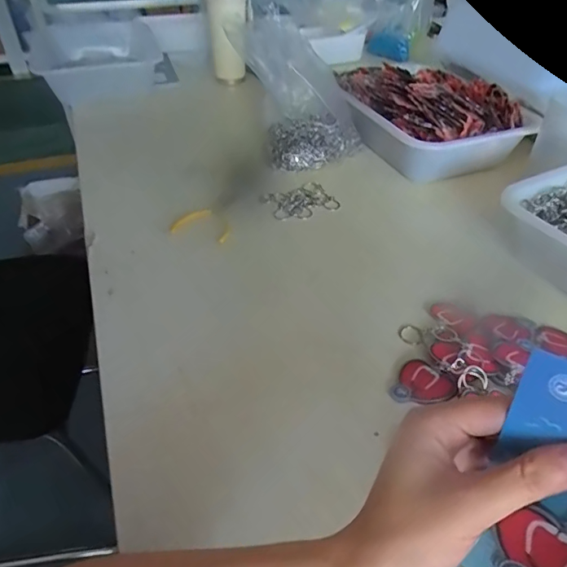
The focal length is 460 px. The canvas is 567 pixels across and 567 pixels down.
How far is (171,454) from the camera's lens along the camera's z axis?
0.386 meters

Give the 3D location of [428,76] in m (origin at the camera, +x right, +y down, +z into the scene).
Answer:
(0.265, -0.377, 0.831)

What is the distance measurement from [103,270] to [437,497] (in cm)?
46.1

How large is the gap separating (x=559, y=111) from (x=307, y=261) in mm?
431

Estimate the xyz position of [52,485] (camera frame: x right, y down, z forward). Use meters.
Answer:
(-0.613, 0.535, 1.211)

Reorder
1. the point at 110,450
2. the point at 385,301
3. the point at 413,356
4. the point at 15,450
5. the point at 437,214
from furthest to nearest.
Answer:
the point at 15,450 > the point at 437,214 > the point at 385,301 > the point at 413,356 > the point at 110,450

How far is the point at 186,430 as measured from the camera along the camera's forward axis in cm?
40.5

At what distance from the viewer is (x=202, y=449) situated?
1.314 feet

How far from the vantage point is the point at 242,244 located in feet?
1.889

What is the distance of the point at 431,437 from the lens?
0.214 metres

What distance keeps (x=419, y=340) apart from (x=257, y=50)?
0.528m

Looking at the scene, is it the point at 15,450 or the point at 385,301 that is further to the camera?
the point at 15,450

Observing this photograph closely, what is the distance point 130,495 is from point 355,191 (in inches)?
19.78

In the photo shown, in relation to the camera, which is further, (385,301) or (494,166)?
(494,166)

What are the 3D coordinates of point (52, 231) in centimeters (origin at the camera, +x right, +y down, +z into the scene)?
(-53.9, -12.1, 106.7)

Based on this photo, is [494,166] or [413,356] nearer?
[413,356]

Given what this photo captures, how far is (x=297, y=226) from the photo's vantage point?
623 millimetres

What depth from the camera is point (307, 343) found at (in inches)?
18.57

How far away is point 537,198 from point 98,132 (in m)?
0.671

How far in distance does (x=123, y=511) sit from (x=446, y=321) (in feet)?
1.157

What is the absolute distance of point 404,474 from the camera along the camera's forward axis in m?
0.211

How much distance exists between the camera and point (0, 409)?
0.723 m

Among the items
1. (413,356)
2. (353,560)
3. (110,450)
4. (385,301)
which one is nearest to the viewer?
(353,560)
